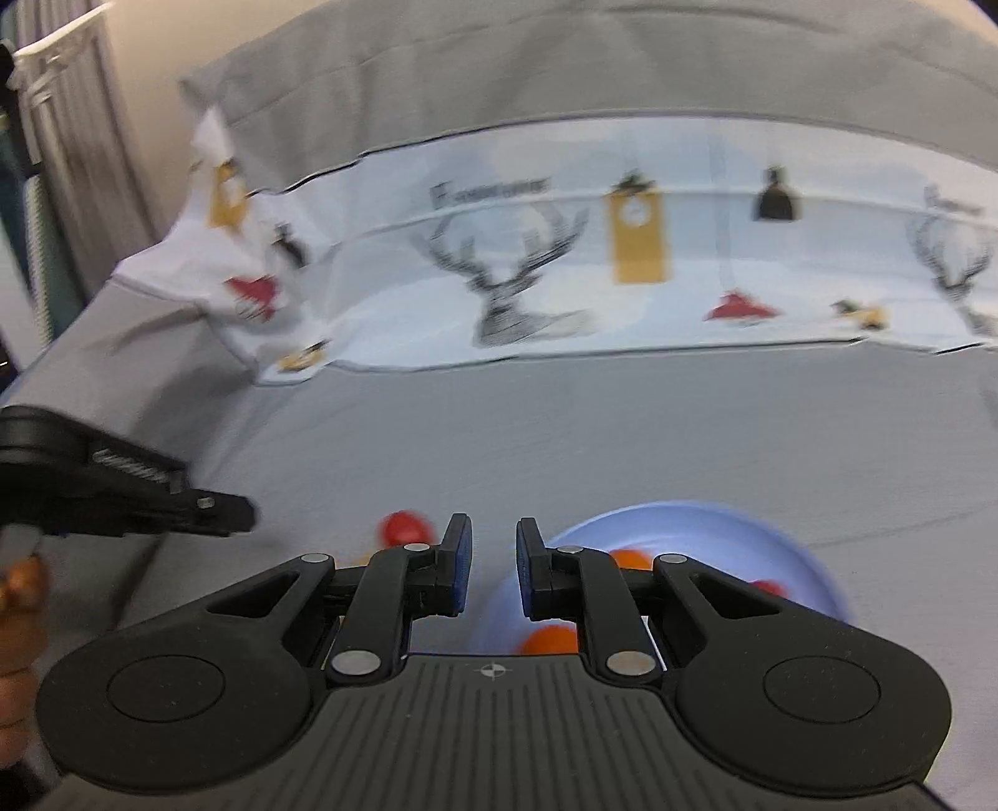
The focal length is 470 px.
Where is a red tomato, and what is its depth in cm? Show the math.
Position in the image: (403, 528)
Edges: (379, 530), (431, 526)
Span in the image = √((431 − 379)² + (530 − 526)²) = 52 px
True span ≈ 3.4 cm
Depth = focal length × true span ÷ span in the image = 470 × 3.4 ÷ 52 = 30.7 cm
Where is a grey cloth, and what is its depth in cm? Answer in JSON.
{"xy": [355, 77], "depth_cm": 42.7}
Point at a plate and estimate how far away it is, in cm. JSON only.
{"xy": [718, 536], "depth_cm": 24.6}
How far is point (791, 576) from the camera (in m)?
0.21
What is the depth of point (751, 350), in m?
0.38
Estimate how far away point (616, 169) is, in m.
0.45
